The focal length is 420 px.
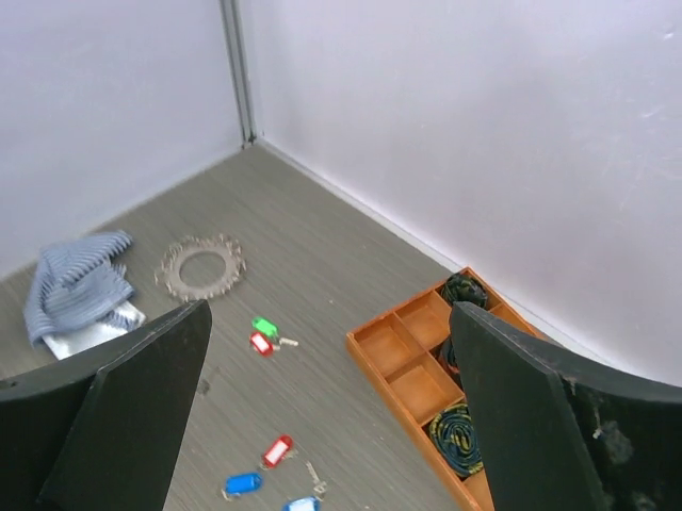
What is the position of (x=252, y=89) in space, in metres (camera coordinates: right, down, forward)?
(-0.198, -0.405, 0.990)

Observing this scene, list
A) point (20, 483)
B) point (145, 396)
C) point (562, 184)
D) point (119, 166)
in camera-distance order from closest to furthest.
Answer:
1. point (20, 483)
2. point (145, 396)
3. point (562, 184)
4. point (119, 166)

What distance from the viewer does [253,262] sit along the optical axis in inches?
31.67

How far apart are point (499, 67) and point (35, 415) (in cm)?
63.3

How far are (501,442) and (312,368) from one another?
581 mm

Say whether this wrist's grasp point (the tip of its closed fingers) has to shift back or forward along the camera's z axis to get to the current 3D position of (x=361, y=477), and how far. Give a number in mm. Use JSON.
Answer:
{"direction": "forward", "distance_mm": 419}

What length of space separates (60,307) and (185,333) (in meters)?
0.690

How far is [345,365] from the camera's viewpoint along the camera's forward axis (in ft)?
2.207

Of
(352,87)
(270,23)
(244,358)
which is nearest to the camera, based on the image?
(244,358)

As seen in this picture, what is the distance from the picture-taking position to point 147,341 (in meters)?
0.103

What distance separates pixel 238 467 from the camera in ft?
1.873

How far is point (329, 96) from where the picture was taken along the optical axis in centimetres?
81.9

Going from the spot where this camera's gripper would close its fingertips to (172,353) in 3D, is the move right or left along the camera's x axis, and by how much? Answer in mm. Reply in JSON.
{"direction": "left", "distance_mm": 43}

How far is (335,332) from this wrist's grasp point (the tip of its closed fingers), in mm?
572

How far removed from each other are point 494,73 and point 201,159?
2.358ft

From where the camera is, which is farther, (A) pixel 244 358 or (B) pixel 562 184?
(A) pixel 244 358

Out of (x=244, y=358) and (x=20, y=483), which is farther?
(x=244, y=358)

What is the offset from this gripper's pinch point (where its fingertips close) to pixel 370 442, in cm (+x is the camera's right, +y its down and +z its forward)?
(5.2, 24.3, 44.8)

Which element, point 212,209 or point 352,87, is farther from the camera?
point 212,209

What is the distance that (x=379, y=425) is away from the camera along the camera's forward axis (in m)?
0.614

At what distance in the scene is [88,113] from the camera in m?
0.780

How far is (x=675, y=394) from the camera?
0.066 meters

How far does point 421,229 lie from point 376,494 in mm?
489

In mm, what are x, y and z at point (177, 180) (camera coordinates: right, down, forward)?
(-369, -187, 977)

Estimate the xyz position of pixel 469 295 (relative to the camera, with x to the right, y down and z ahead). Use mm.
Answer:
(219, 57, 684)

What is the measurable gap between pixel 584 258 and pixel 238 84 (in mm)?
807

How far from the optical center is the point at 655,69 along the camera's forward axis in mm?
449
